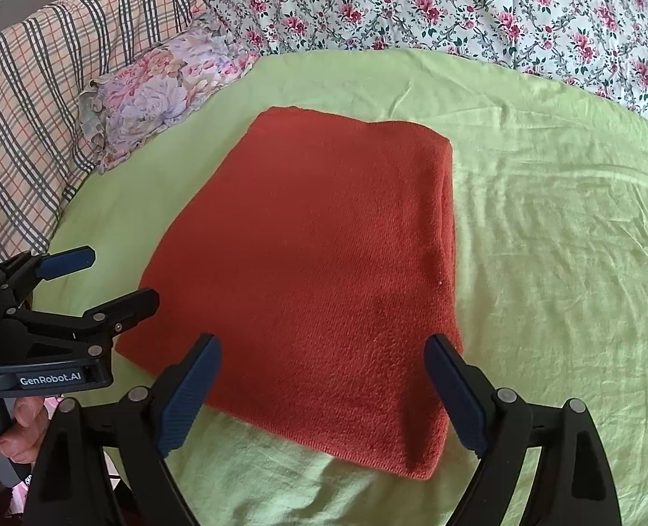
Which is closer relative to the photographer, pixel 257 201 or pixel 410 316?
pixel 410 316

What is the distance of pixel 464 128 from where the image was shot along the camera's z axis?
0.291 metres

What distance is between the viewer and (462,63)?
1.096ft

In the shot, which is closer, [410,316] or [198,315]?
[410,316]

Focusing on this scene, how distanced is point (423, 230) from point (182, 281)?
0.171 metres

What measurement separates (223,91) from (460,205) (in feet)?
1.785

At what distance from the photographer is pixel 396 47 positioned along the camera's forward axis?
0.396 metres

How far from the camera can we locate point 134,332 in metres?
0.174

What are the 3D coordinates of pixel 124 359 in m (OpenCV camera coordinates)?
(-0.172, 0.085, 0.189)

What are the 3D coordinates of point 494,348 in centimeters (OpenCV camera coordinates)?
(10.8, 5.4, 14.8)

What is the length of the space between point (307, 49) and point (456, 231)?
0.533 m

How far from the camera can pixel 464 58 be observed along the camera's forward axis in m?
0.336

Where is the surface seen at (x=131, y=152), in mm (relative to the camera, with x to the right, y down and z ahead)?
(-416, -237, 470)

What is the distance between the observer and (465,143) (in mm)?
281

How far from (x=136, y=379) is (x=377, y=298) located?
197 mm

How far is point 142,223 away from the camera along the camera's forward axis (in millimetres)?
306

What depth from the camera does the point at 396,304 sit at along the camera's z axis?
0.503 feet

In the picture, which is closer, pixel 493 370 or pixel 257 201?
pixel 493 370

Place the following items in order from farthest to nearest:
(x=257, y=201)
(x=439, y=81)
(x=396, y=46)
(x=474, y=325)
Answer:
(x=396, y=46) > (x=439, y=81) > (x=257, y=201) > (x=474, y=325)

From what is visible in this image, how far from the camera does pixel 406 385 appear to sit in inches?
5.03

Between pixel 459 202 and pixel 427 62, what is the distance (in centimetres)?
30.2

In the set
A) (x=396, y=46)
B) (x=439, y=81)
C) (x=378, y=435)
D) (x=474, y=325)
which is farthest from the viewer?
(x=396, y=46)

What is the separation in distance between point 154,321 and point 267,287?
91mm
